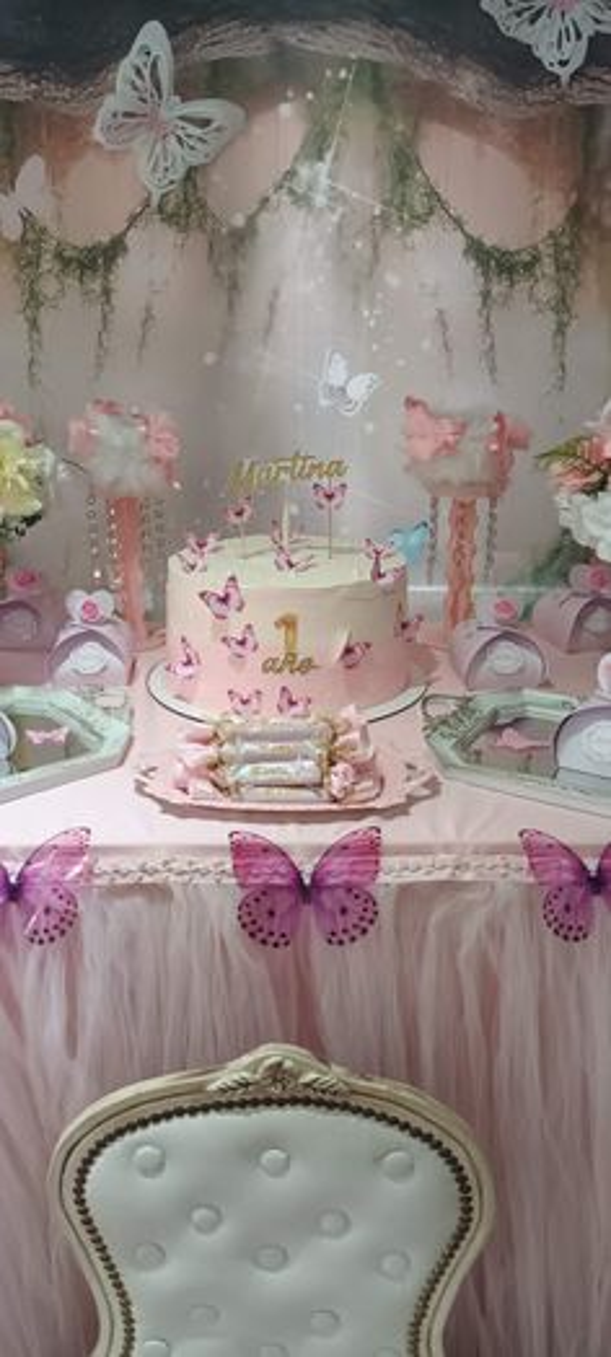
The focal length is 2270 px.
(1) How far from the white cake stand at pixel column 203, row 713 is the white tufted chair at pixel column 270, row 1213? [m] Leave out the unit.
Solution: 0.58
(2) Compared with the white tufted chair at pixel column 270, row 1213, is the white cake stand at pixel column 203, row 713 farther from the camera? Return a boolean.
Solution: True
(3) whether the spot at pixel column 506, row 656 is farther from the viewer than the spot at pixel column 472, row 829
Return a boolean.
Solution: True
(4) I want to know how far the pink fondant cake at pixel column 286, row 628 is from the camera. [m] Leave out the unit.
Solution: 2.43
